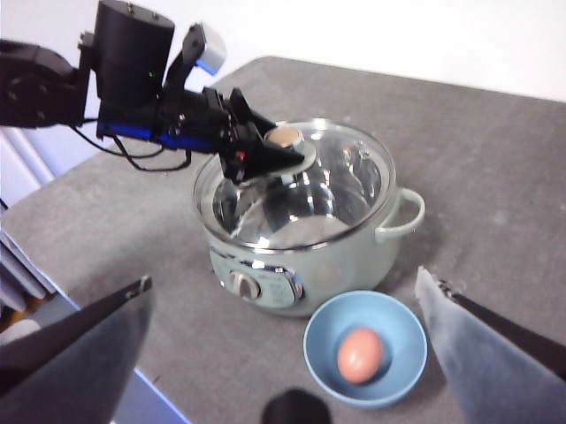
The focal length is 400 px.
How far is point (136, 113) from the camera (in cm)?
37.6
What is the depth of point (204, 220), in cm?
45.2
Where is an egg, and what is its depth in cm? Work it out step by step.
Position in the image: (359, 353)
Opposite edges: (349, 382), (370, 328)
Apparent span = sqrt((370 - 349)^2 + (382 - 328)^2) = 58 px
Real span ≈ 5.8 cm
Distance = focal length * real span / apparent span = 400 * 5.8 / 58 = 40.0 cm
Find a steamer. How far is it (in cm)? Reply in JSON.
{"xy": [354, 256], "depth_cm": 41.8}
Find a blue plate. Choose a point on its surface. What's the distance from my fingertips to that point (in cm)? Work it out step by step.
Where the fingertips would meet: at (289, 287), depth ≈ 13.4 cm
Blue plate: at (318, 353), depth ≈ 41.8 cm
Ahead = object depth - fingertip depth = 41.8 - 13.4 = 28.4 cm
Right of the fingertips ≈ 3.0 cm
Down from the fingertips ≈ 12.4 cm
Total distance = sqrt(ahead^2 + right^2 + down^2) = sqrt(28.4^2 + 3.0^2 + 12.4^2) = 31.1 cm
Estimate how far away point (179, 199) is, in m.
0.698
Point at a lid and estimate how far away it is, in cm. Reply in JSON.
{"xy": [337, 185], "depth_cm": 56.1}
